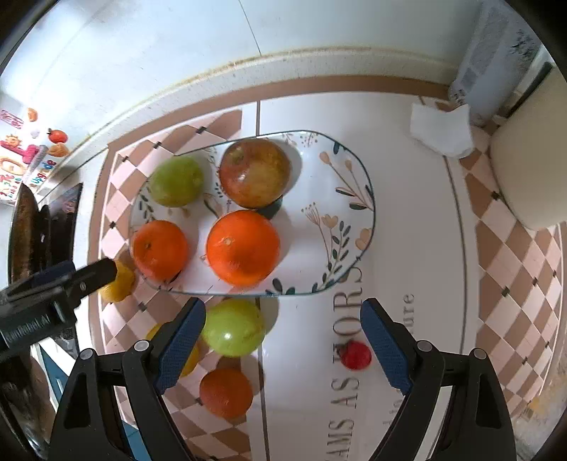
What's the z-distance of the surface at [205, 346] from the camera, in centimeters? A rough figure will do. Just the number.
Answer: 22
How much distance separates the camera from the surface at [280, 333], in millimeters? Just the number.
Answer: 203
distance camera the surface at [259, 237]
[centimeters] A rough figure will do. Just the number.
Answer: 17
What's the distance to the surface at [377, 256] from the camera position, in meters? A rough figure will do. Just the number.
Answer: 0.20
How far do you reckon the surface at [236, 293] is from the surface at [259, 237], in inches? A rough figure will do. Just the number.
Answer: 2
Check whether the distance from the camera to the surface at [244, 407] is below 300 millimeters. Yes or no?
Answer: Yes
